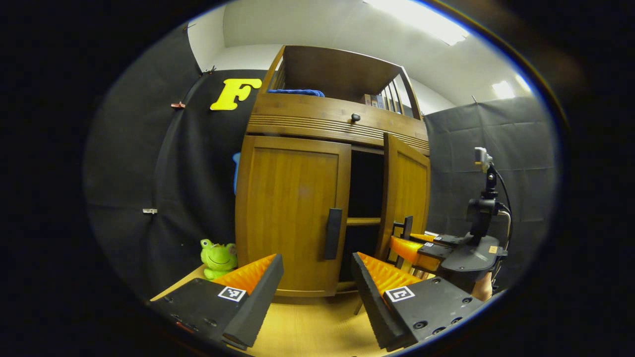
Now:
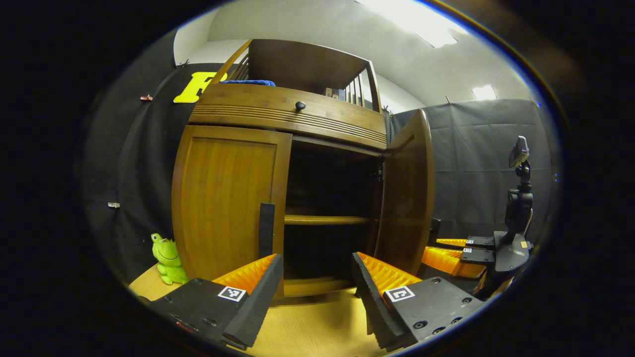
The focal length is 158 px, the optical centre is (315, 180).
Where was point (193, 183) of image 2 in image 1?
[258, 192]
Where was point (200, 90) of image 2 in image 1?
[237, 97]
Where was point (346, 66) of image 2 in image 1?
[379, 72]
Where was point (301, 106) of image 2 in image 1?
[356, 117]
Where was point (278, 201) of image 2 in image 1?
[342, 206]
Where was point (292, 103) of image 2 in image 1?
[346, 114]
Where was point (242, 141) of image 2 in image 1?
[307, 152]
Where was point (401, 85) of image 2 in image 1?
[428, 85]
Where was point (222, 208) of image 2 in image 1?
[289, 214]
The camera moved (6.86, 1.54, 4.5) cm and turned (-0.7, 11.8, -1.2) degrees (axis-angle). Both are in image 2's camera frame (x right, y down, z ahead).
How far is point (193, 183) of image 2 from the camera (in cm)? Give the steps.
In image 1: (258, 192)
Lens distortion: too large to triangulate
Depth by eye ≈ 28.2 cm
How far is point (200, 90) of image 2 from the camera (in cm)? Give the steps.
In image 1: (237, 97)
Lens distortion: too large to triangulate
Depth by eye ≈ 61.8 cm
